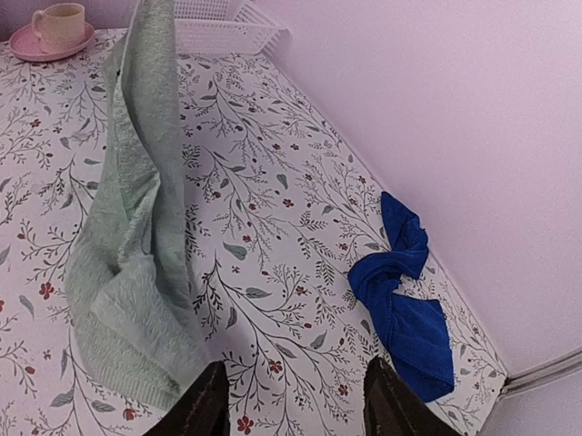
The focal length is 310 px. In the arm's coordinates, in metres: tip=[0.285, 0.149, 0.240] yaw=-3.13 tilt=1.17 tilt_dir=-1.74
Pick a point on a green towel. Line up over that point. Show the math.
Green towel: pixel (140, 342)
Going straight down, the gripper lands at: (202, 408)
Error right in the picture: about -0.067 m
Error up in the picture: about 0.047 m
Picture right, in the arm's axes = (cos(yaw), sin(yaw)) = (cos(-3.13), sin(-3.13)) = (-1.000, -0.012)
Picture up, in the arm's axes = (-sin(yaw), cos(yaw)) = (0.012, -1.000)
Move = error right * picture right + error up * picture up = -0.067 * (-1.000, -0.012) + 0.047 * (0.012, -1.000) = (0.068, -0.046) m
Goal = tip + move = (0.285, 0.149) + (0.068, -0.046) = (0.353, 0.103) m
Length of the move = sqrt(0.068^2 + (-0.046)^2) = 0.082 m
Lined up before the move (within 0.02 m)? 0.082 >= 0.02, so no
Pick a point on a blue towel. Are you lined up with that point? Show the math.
Blue towel: pixel (411, 326)
Going straight down, the gripper lands at: (202, 408)
Error right in the picture: about 0.275 m
Error up in the picture: about 0.116 m
Picture right, in the arm's axes = (cos(yaw), sin(yaw)) = (cos(-3.13), sin(-3.13)) = (-1.000, -0.012)
Picture up, in the arm's axes = (-sin(yaw), cos(yaw)) = (0.012, -1.000)
Move = error right * picture right + error up * picture up = 0.275 * (-1.000, -0.012) + 0.116 * (0.012, -1.000) = (-0.274, -0.119) m
Goal = tip + move = (0.285, 0.149) + (-0.274, -0.119) = (0.011, 0.030) m
Length of the move = sqrt((-0.274)^2 + (-0.119)^2) = 0.299 m
Lined up (within 0.02 m)? 0.299 >= 0.02, so no
